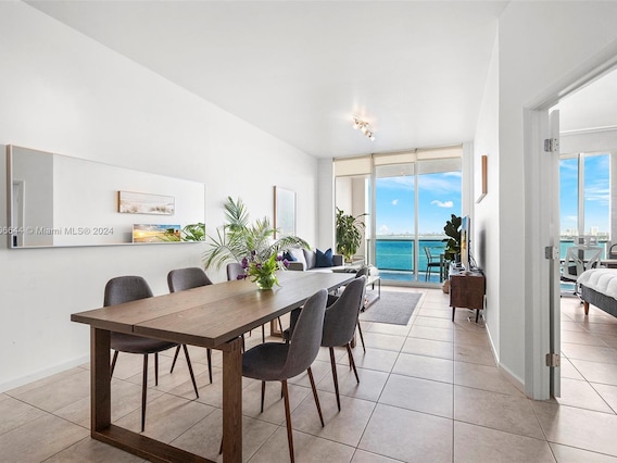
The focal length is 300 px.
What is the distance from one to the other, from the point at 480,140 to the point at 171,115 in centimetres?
410

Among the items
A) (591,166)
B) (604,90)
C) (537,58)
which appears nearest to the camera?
(537,58)

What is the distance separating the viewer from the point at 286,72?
3.37m

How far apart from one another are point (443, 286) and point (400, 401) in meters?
4.17

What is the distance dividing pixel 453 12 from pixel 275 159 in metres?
3.80

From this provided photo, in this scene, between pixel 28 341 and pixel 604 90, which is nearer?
pixel 28 341

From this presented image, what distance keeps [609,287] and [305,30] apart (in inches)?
169

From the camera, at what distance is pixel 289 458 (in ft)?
5.19

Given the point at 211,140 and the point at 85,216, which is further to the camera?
the point at 211,140

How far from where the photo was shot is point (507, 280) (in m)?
2.37

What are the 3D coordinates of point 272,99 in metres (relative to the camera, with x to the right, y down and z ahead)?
(-0.48, -1.76, 4.07)

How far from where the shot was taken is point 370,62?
3.13m

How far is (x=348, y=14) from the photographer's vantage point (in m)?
2.43

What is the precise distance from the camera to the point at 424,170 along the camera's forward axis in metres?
6.45

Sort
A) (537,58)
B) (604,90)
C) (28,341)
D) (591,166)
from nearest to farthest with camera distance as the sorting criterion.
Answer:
(537,58)
(28,341)
(604,90)
(591,166)

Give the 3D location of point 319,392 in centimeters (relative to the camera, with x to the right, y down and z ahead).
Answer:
(9, 119, 223)

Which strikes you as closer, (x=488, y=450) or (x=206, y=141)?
(x=488, y=450)

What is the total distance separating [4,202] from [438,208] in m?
6.98

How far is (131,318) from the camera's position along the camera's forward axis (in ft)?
5.29

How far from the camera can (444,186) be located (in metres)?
6.71

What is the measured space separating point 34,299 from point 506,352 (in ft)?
12.4

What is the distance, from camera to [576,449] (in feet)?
5.13

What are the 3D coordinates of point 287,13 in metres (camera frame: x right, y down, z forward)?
(-0.16, -1.75, 2.45)
